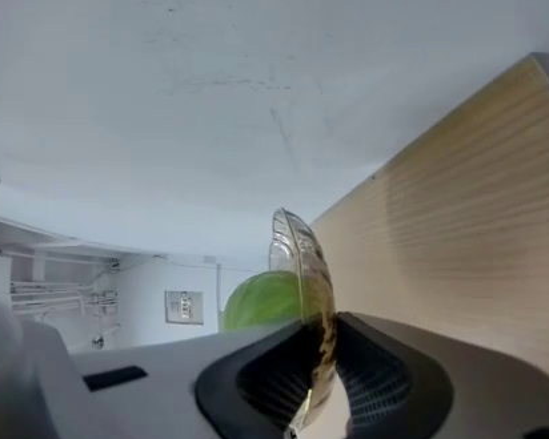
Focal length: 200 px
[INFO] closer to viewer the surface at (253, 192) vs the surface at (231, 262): the surface at (253, 192)
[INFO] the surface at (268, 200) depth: 351 mm
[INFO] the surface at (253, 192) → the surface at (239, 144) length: 129 mm
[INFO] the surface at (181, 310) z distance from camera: 2696 mm
